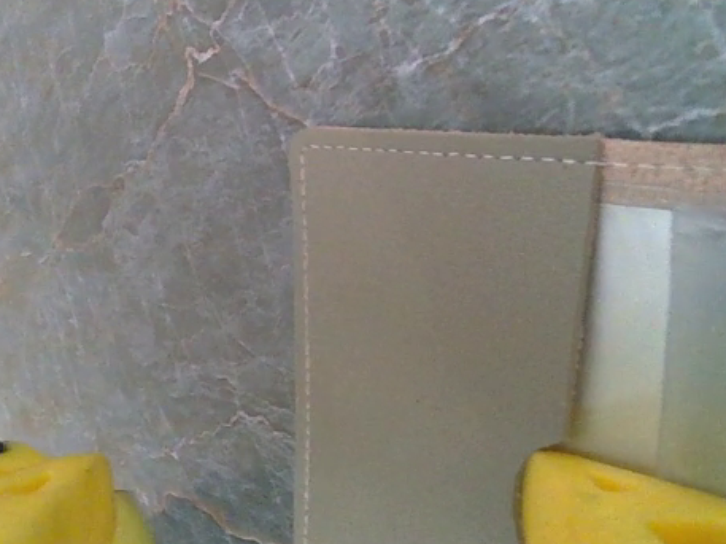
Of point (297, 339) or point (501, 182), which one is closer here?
point (501, 182)

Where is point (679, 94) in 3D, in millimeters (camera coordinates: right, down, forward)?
(38, -21, 77)

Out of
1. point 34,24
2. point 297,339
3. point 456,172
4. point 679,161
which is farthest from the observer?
point 34,24

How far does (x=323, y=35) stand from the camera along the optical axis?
114mm

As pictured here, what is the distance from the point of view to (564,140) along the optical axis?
0.087 metres

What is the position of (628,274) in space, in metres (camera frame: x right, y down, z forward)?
(0.035, 0.000, 0.086)

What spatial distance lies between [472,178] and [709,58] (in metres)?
0.035

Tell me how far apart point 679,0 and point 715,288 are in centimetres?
3.5

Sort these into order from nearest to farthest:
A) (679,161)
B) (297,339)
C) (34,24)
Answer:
(679,161), (297,339), (34,24)

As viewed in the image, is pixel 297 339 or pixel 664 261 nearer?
pixel 664 261

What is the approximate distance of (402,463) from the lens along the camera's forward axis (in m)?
0.124

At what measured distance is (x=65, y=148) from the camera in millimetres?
210

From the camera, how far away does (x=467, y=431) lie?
0.363ft

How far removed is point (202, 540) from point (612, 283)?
0.161 meters

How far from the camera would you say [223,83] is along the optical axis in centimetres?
13.9

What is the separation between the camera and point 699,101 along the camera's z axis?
75mm

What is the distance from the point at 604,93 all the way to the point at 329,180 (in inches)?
2.14

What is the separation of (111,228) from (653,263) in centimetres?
16.5

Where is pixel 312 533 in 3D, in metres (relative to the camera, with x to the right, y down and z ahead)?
(-0.012, 0.063, 0.151)

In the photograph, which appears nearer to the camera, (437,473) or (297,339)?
(437,473)

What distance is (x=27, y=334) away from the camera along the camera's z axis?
288mm

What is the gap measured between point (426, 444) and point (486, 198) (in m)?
0.049

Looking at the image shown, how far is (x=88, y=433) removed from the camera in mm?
253
